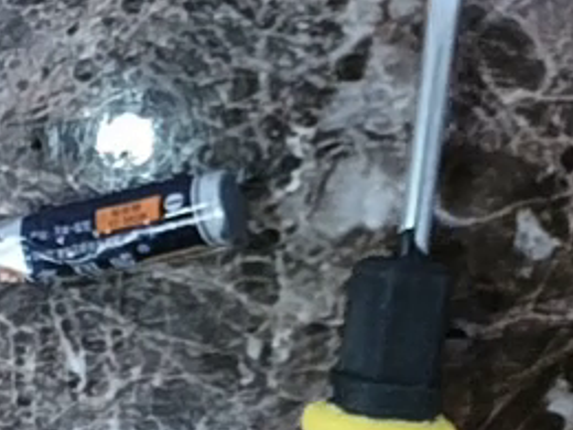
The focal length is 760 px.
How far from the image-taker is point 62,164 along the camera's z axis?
11.6 centimetres

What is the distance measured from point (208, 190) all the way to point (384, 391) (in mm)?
34

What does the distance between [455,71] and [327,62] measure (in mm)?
18

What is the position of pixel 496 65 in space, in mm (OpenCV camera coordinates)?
(28, -20, 98)

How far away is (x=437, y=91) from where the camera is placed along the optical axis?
0.097 m

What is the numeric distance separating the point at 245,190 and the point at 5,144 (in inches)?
1.70

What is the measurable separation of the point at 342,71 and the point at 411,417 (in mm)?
48

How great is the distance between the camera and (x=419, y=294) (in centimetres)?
8.9

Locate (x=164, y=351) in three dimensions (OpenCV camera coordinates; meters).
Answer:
(-0.018, 0.020, 0.110)

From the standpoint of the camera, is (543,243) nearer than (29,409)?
Yes

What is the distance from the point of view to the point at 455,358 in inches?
3.88

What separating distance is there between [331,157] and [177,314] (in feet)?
0.105

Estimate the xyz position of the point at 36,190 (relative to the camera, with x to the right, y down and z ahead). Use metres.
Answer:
(-0.040, -0.004, 0.117)

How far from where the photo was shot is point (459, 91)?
0.327 feet

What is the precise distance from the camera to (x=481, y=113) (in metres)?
0.099

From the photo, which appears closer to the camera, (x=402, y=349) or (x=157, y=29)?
(x=402, y=349)

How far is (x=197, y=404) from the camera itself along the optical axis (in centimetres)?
10.8

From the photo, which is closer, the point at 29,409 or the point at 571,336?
the point at 571,336

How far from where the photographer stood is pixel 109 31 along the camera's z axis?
115 mm

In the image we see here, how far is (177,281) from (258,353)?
0.016m

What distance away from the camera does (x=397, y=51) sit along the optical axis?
0.335ft
